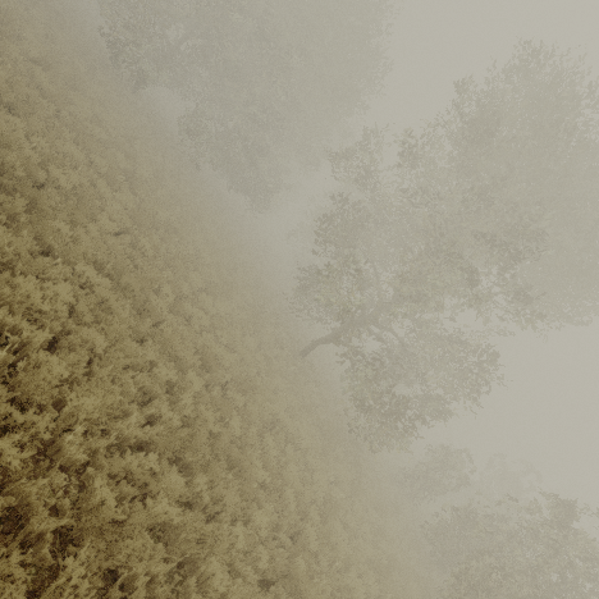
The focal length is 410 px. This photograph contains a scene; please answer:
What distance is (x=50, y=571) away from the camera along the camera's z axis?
4.13 meters

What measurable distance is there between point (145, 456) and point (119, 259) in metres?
4.82

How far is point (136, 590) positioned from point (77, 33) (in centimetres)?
2910

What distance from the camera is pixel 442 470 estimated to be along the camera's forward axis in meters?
21.7

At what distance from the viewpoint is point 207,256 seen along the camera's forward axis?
54.4 ft

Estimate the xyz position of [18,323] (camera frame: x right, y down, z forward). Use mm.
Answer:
(-4023, 353, 5662)

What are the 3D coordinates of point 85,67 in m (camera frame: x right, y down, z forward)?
(-10.17, -10.88, 19.68)

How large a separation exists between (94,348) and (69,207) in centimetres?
389

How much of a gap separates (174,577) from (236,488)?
2257mm

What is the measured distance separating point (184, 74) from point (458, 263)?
2370 cm

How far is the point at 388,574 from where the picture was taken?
11.4 metres

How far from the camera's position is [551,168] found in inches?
592

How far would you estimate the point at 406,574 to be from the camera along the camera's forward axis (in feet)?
45.4

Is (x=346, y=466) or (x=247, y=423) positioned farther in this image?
(x=346, y=466)

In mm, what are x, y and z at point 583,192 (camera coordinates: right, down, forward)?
(11170, -4143, 17077)

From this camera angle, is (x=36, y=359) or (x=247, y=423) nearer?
(x=36, y=359)

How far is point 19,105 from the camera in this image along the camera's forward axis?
35.1 ft

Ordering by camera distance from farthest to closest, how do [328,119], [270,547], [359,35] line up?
[328,119]
[359,35]
[270,547]

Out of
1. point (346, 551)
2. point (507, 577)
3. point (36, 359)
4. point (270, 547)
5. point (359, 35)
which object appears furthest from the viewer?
point (359, 35)

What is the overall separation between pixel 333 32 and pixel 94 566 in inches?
1118

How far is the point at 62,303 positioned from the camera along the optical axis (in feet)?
21.6

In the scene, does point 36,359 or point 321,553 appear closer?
point 36,359

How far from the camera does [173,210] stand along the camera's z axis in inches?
707
